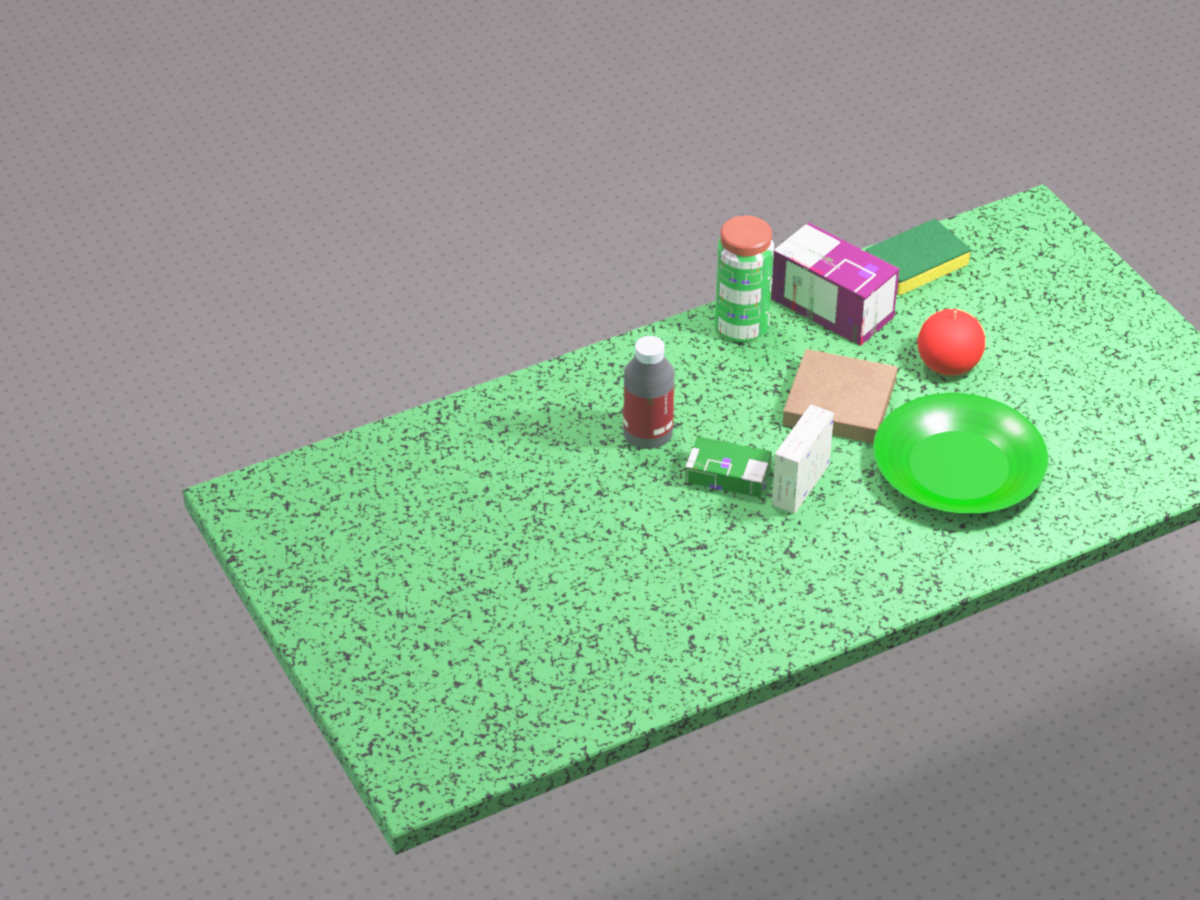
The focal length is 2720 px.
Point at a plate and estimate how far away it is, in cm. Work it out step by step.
Position in the image: (961, 452)
Edge pixels: (874, 453), (1047, 453)
Size in pixels = 1047 − 874 = 173 px
True size ≈ 18.6 cm
Distance = focal length × true size / size in pixels = 2720 × 18.6 / 173 = 292.4 cm
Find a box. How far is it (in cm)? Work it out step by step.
Position in the image: (728, 466)
Edge pixels: (689, 458), (767, 474)
Size in pixels = √((767 − 689)² + (474 − 458)²) = 80 px
True size ≈ 8.5 cm
Distance = focal length × true size / size in pixels = 2720 × 8.5 / 80 = 289.0 cm
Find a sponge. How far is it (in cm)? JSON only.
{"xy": [922, 254], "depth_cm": 316.1}
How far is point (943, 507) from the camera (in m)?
2.866
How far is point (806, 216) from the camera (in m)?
4.442
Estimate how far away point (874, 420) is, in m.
2.961
